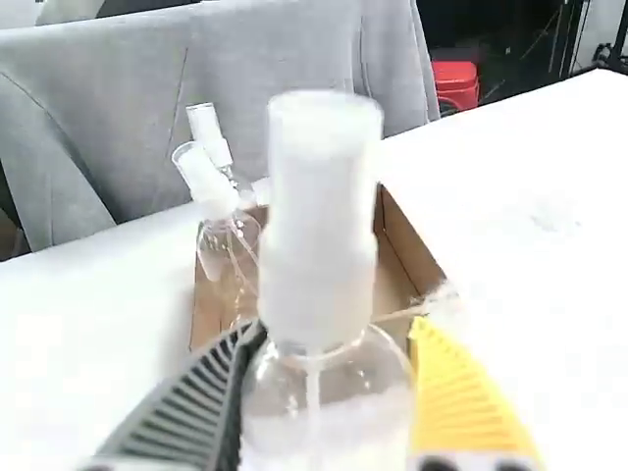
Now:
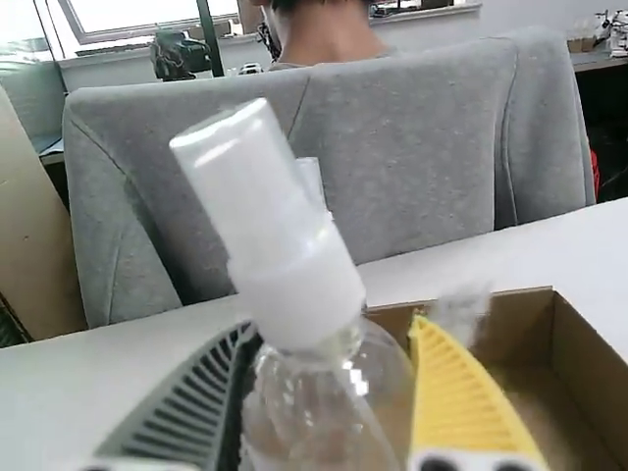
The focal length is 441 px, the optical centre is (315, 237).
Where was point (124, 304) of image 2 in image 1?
[60, 219]
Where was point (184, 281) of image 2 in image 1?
[109, 195]
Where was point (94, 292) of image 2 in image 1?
[32, 211]
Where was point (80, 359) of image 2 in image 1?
[34, 263]
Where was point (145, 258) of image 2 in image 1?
[73, 179]
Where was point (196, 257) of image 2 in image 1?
[118, 175]
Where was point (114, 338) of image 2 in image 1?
[58, 244]
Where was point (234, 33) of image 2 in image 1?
out of view
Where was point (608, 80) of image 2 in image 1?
out of view
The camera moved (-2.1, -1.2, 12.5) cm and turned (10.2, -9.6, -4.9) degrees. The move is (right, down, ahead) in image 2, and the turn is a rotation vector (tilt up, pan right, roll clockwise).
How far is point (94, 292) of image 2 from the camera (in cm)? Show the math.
In image 1: (32, 211)
Lens distortion: small
With the camera's turn undone = (32, 211) rotated by (-10.2, 9.6, 4.9) degrees = (127, 270)
Shift in x = 127 - 94 = 33 px
Pixels from centre = 127 - 315 = -188 px
Depth = (focal length * move right - pixels from centre * move ahead) / shift = (441 * (-2.1) - (-188) * 12.5) / 33 = (-926.1 - (-2350)) / 33 = 1423.9 / 33 = 43.1 cm
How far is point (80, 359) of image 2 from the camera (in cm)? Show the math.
In image 1: (34, 263)
Lens distortion: small
With the camera's turn undone = (34, 263) rotated by (-10.2, 9.6, 4.9) degrees = (120, 318)
Shift in y = 318 - 359 = -41 px
Pixels from centre = 318 - 237 = 81 px
Depth = (focal length * move down - pixels from centre * move ahead) / shift = (441 * (-1.2) - 81 * 12.5) / (-41) = (-529.2 - 1012.5) / (-41) = -1541.7 / (-41) = 37.6 cm
